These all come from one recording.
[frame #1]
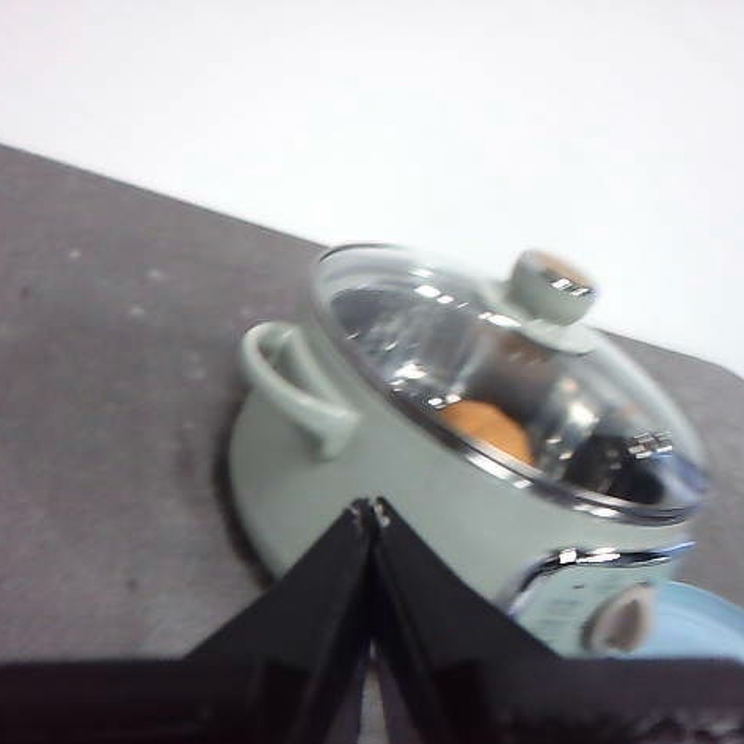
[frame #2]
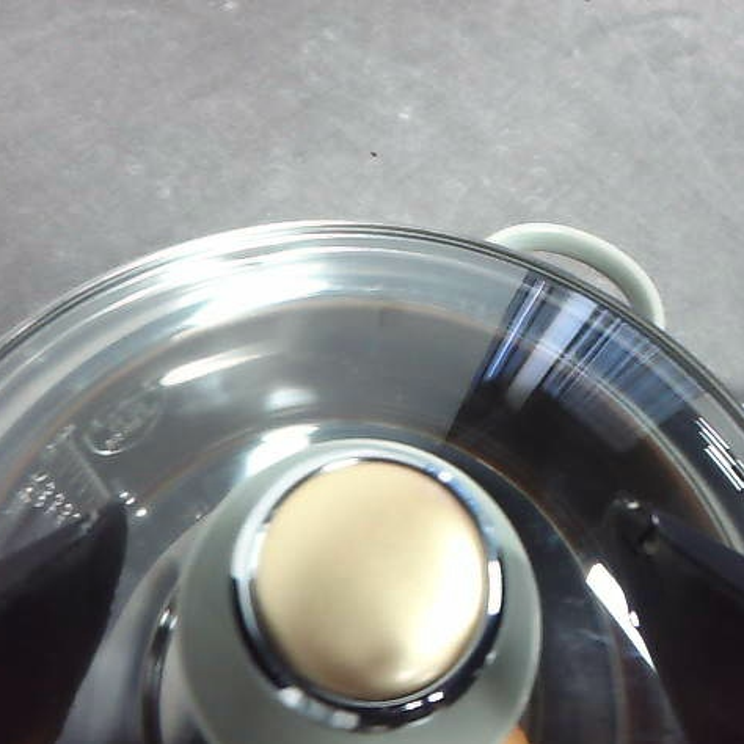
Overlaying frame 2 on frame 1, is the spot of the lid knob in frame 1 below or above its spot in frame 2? above
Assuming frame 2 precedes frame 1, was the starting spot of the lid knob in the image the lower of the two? yes
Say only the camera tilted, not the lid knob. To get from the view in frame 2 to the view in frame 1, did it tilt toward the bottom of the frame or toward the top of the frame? toward the bottom of the frame
